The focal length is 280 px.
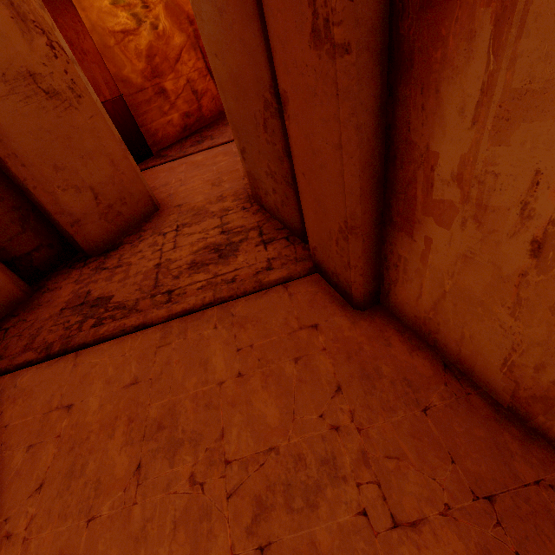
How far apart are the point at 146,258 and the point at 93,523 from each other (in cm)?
372

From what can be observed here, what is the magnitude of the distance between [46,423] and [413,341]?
403 cm

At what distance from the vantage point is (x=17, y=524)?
240 cm

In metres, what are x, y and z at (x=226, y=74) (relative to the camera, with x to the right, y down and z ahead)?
(-0.69, -2.75, 3.75)

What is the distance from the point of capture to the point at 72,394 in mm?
3260

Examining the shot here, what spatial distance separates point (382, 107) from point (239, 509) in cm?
307

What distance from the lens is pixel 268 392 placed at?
2727 millimetres

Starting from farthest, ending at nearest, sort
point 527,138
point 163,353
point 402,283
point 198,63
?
1. point 198,63
2. point 163,353
3. point 402,283
4. point 527,138

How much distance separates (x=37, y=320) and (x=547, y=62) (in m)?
6.14

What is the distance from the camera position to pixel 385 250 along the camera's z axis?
8.55 feet

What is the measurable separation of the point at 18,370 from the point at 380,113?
16.9 feet

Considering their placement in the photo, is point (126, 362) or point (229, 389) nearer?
point (229, 389)

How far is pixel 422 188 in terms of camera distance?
1888 mm

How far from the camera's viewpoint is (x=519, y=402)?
204 centimetres

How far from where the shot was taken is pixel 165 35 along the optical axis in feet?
30.3

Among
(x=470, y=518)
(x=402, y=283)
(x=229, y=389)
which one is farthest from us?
(x=229, y=389)

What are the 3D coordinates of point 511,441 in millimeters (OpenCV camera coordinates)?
(1714, 1205, 2035)

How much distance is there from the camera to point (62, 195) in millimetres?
4840

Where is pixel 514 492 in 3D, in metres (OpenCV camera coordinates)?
(1.58, 1.43, 1.85)

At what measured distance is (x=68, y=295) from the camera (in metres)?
4.77

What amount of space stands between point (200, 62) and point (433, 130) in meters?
12.2

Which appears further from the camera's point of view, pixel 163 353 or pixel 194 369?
pixel 163 353

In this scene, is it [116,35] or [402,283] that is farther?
[116,35]
